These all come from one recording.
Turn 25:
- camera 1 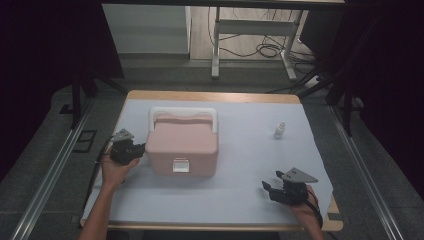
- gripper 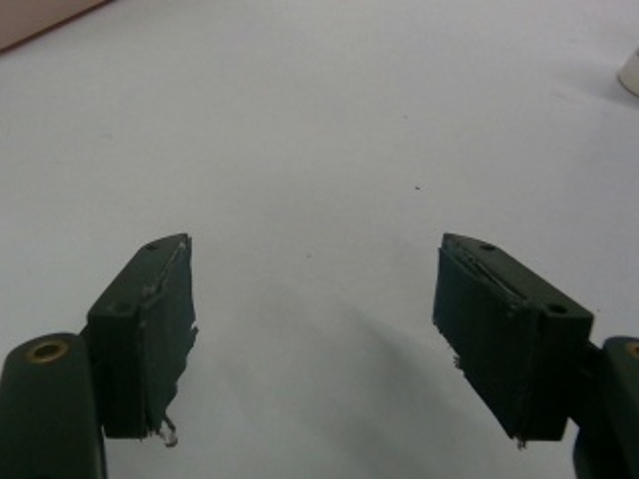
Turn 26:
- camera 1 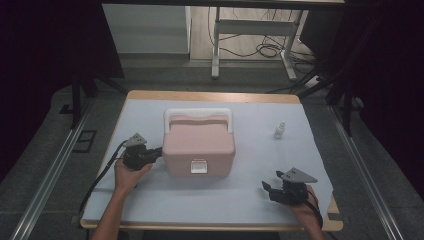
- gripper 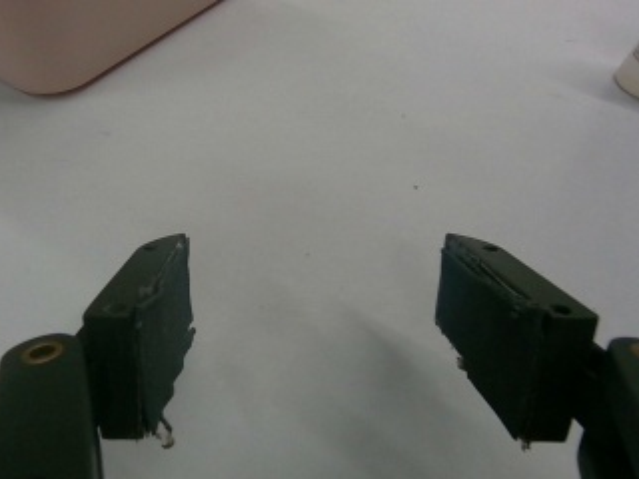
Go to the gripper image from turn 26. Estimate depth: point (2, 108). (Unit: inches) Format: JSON {"value_in": 6.2}
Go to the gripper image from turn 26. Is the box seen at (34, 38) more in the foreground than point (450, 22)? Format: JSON {"value": true}
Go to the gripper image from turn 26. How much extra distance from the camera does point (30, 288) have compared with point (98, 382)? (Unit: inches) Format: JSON {"value_in": 2.2}
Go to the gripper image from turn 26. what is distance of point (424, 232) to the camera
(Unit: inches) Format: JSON {"value_in": 5.9}
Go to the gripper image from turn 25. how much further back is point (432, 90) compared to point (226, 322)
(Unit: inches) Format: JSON {"value_in": 3.0}
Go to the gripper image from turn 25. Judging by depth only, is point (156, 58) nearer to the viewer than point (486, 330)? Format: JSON {"value": false}
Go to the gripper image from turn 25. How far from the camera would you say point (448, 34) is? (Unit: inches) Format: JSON {"value_in": 9.0}
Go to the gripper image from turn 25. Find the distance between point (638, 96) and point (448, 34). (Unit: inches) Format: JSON {"value_in": 3.5}
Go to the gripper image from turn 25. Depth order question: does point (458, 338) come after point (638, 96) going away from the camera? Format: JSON {"value": false}
